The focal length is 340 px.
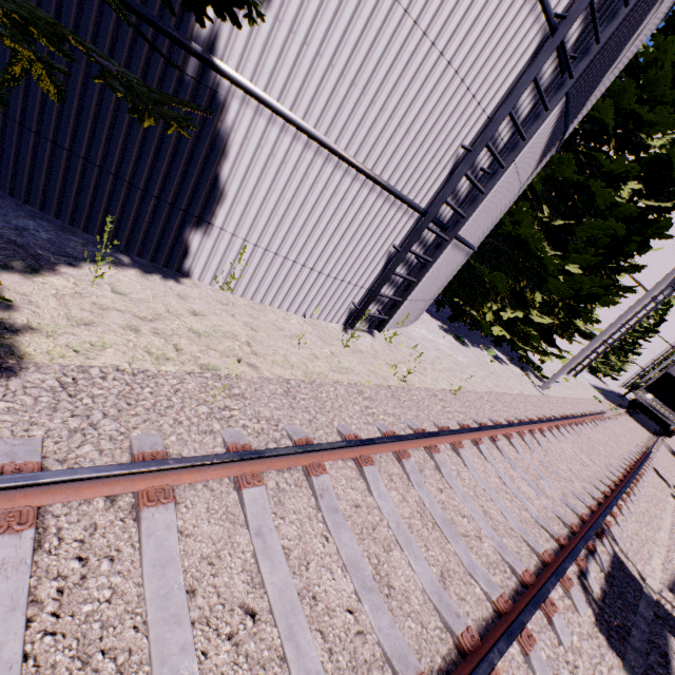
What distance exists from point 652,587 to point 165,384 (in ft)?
28.4

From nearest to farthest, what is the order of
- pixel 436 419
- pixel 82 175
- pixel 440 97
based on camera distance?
pixel 82 175 < pixel 440 97 < pixel 436 419

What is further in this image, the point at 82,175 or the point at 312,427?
the point at 82,175

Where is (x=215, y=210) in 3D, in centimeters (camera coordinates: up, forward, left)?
(188, 498, 180)

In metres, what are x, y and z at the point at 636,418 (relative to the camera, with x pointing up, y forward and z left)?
(-5.27, 22.03, -19.52)

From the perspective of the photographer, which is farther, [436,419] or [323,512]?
[436,419]

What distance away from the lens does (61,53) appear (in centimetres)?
308

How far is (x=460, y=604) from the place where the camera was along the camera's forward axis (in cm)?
327

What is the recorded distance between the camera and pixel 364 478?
12.7 ft

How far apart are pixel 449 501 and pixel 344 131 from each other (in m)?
5.29

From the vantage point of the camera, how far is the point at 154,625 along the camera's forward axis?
6.44 ft

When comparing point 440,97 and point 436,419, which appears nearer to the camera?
point 440,97

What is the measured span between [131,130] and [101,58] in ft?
2.76

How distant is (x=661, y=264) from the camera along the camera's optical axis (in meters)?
16.6

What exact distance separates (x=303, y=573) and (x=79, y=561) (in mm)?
1534

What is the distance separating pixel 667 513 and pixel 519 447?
7.11 metres

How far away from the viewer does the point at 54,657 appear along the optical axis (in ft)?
5.57

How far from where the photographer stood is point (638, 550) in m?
6.68

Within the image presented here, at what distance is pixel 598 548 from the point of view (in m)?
5.64

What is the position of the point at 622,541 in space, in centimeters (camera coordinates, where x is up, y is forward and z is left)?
(-393, 649, -549)

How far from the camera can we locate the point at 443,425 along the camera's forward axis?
586 centimetres

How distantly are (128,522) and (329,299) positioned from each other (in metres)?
5.02

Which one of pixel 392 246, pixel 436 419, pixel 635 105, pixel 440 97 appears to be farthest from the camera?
pixel 635 105
